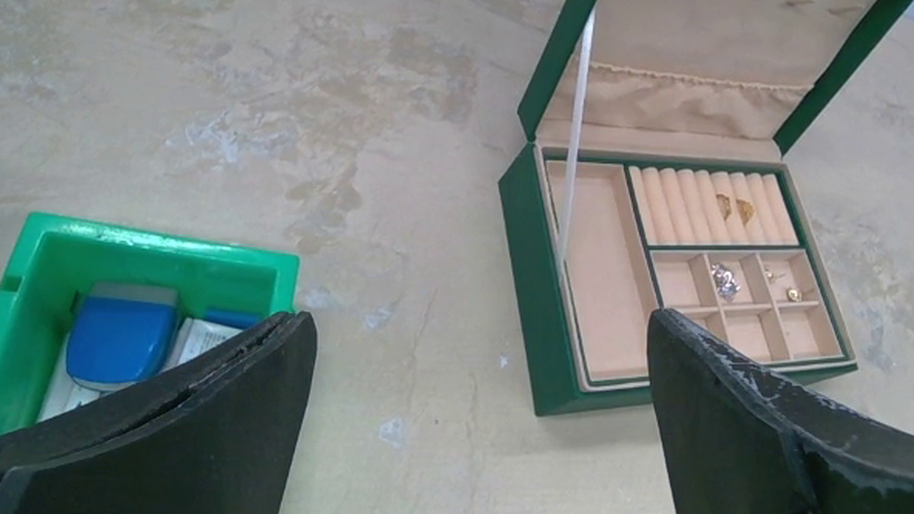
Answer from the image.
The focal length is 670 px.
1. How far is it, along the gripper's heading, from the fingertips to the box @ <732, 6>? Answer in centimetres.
30
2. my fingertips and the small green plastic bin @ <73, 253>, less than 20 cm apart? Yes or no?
No.
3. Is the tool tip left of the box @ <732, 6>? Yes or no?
Yes.
